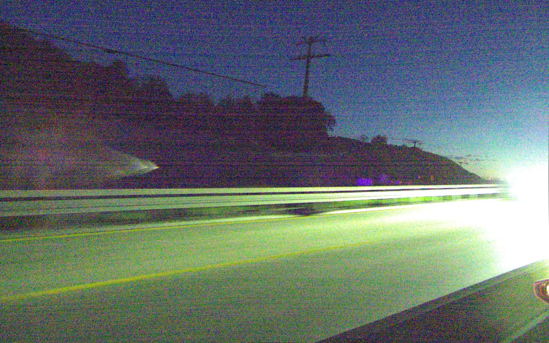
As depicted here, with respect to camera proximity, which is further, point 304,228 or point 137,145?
point 137,145

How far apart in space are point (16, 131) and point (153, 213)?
6299 cm

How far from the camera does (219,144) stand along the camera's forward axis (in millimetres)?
79539

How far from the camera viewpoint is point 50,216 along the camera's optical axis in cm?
727

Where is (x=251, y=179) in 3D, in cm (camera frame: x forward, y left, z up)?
(6562, 585, -141)

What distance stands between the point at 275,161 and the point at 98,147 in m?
41.2

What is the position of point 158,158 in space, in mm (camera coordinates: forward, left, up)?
(58927, 24767, 2983)

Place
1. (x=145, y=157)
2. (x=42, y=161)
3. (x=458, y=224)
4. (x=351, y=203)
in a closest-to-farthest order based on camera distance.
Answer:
(x=458, y=224)
(x=351, y=203)
(x=42, y=161)
(x=145, y=157)

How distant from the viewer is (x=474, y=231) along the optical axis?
761 cm

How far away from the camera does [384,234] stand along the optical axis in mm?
6946

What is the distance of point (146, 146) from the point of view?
61416 mm

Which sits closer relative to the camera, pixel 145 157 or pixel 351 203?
pixel 351 203

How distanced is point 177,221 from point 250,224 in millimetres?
2024

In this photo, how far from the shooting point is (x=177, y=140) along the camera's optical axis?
74032 millimetres

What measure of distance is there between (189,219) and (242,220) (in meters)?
1.55

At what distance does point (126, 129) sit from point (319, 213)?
7214 centimetres

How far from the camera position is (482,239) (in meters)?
6.72

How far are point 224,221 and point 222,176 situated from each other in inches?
2126

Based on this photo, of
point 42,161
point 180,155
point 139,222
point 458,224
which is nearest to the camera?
point 139,222

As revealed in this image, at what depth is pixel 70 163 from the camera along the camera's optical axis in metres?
44.7

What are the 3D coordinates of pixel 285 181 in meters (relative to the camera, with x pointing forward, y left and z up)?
(71.20, -2.17, -1.82)

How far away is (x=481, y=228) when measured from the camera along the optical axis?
800 cm

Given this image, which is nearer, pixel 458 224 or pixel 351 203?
pixel 458 224
